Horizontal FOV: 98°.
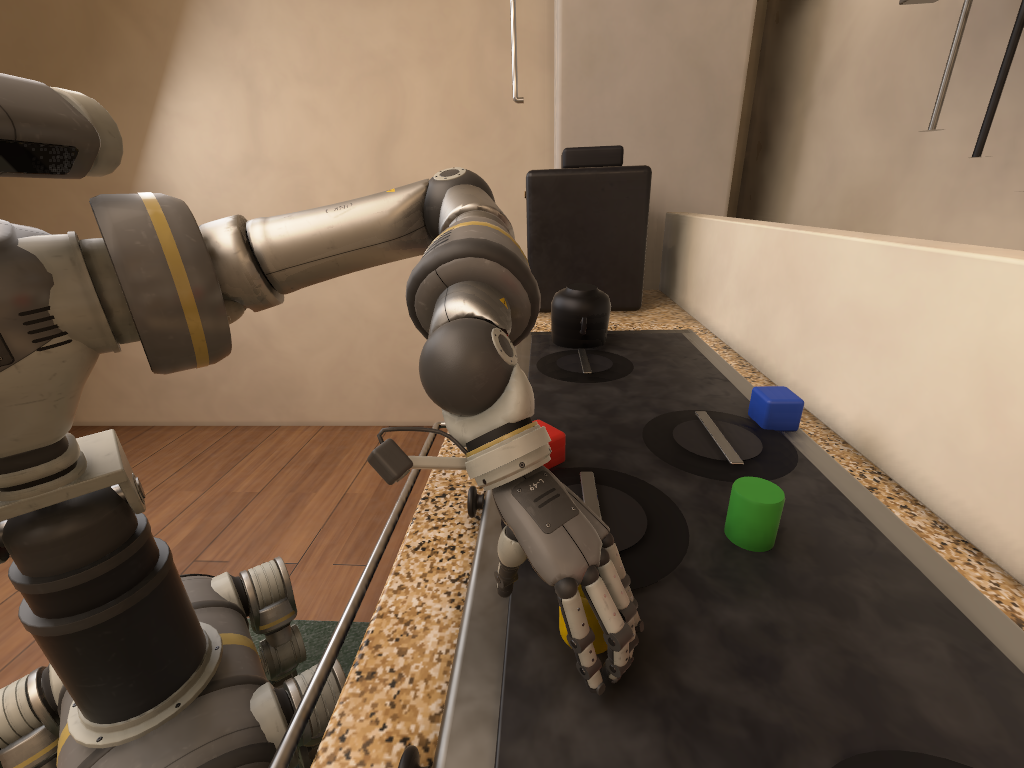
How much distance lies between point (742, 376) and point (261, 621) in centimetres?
110.0

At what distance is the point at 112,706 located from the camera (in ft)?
2.05

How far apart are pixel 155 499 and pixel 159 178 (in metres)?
1.60

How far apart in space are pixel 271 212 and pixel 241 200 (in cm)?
15.7

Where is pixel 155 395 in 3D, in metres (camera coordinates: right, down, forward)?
(-2.210, 0.071, 2.775)

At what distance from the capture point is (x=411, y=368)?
259.1 centimetres

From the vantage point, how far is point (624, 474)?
1.761 feet

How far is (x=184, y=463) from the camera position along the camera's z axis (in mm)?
2426

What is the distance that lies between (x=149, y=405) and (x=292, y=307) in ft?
4.03

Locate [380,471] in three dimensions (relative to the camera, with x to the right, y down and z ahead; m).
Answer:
(-0.088, 0.059, 0.301)

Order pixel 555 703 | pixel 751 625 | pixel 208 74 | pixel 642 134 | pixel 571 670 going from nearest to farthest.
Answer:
pixel 555 703
pixel 571 670
pixel 751 625
pixel 642 134
pixel 208 74

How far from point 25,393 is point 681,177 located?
181.7 cm

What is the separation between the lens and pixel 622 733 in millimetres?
281

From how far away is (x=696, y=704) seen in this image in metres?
0.30

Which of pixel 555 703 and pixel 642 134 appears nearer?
pixel 555 703

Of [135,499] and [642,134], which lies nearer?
[135,499]

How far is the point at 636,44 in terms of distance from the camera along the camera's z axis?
1.51 meters

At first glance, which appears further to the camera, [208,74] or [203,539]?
[208,74]

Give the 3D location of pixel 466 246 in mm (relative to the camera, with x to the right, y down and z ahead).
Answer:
(-36, -110, 357)

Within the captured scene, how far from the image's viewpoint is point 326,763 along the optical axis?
0.30 m

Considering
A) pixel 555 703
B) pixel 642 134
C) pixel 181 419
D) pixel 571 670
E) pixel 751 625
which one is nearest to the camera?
pixel 555 703

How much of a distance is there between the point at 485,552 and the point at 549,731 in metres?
0.17

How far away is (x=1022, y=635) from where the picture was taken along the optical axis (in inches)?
13.25
